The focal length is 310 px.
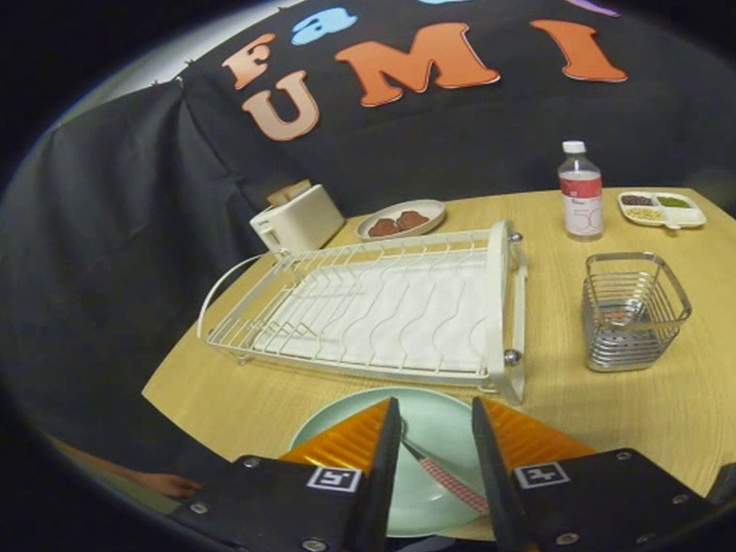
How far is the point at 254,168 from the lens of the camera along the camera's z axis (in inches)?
35.13

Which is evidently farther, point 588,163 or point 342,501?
point 588,163

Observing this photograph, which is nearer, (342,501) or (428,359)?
(342,501)

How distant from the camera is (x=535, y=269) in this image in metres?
0.375

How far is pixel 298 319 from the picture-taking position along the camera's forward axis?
489 millimetres

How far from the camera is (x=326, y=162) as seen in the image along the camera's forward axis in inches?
30.44

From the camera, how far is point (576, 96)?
15.95 inches

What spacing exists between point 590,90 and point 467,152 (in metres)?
0.327

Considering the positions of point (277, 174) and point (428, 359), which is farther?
point (277, 174)

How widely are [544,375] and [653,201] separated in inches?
17.59

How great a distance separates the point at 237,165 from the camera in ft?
2.997

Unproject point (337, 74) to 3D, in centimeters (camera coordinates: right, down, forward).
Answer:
(-10.0, -54.9, 58.6)

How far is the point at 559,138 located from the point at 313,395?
68.6cm

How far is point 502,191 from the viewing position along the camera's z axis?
0.629 m

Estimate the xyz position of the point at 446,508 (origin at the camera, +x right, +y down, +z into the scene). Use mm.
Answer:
(49, 201, 165)

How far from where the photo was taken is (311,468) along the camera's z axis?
75 mm

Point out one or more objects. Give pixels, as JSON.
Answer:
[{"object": "white wire dish rack", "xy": [376, 309]}, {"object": "bright white strip", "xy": [187, 49]}, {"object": "pale wooden desk", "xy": [735, 352]}]

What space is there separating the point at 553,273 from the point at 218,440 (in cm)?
53.6
